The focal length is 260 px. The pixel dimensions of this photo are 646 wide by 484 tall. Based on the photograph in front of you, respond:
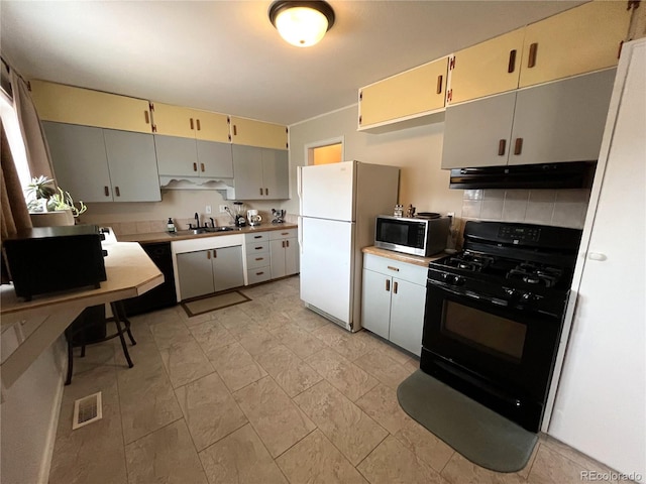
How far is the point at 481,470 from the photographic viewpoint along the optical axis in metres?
1.37

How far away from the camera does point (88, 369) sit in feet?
6.83

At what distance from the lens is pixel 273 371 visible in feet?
6.87

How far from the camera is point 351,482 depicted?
51.5 inches

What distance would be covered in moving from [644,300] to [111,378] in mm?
3313

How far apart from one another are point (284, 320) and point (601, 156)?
2753 millimetres

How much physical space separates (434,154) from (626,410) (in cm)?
211

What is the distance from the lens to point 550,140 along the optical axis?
159 cm

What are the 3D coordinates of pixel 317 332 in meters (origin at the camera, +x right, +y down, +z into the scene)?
(-0.06, 0.93, 2.67)

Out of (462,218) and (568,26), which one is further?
(462,218)

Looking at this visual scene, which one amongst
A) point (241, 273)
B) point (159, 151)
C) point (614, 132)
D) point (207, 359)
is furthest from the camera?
point (241, 273)

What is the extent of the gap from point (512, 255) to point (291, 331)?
208 cm

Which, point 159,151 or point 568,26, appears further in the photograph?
point 159,151

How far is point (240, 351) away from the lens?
235 centimetres

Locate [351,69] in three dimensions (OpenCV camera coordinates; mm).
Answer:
(247, -1485, 2223)

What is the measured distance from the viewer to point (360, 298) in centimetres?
263

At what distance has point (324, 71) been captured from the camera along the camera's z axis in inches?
89.2

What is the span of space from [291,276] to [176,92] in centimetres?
287

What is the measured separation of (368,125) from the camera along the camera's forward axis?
2.55 metres

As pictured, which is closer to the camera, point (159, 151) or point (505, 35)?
point (505, 35)

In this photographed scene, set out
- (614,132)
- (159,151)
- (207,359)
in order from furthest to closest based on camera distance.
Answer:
(159,151) → (207,359) → (614,132)

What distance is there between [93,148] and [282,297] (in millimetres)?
2685

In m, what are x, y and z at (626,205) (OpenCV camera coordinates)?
(1.42, -0.17, 1.21)
